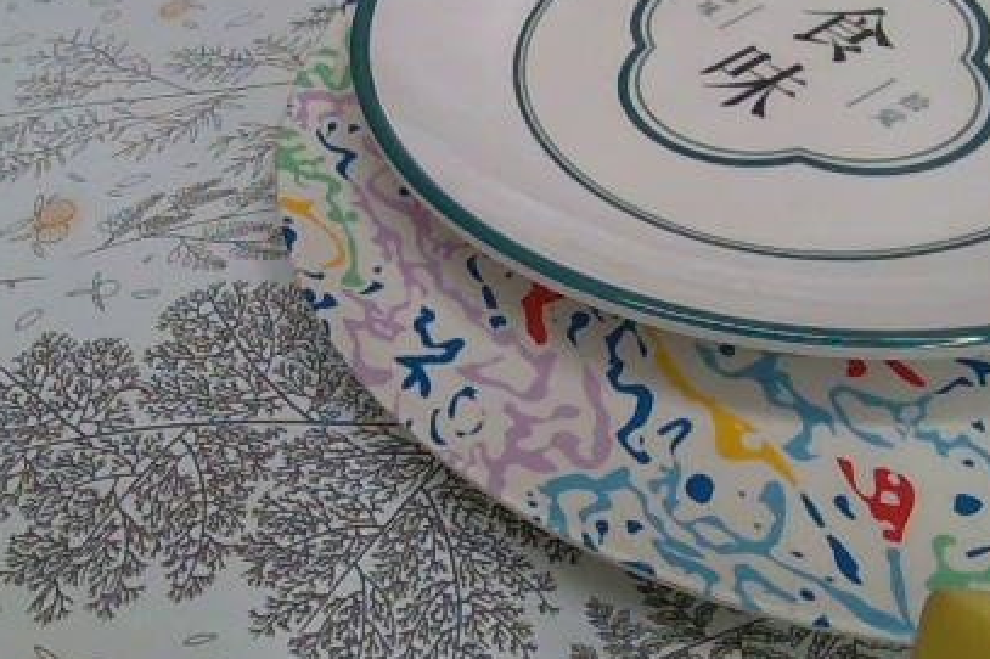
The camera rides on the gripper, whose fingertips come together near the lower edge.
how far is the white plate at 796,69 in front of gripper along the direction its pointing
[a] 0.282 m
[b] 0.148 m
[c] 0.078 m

b

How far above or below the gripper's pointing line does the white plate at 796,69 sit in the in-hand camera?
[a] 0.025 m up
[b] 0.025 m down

a

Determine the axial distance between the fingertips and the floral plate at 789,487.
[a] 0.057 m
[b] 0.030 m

a

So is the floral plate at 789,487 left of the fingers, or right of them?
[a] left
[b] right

b

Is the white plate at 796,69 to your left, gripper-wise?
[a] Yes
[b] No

b

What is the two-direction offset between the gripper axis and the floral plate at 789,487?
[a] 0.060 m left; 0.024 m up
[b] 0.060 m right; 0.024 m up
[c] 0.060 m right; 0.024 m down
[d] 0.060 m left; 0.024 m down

c

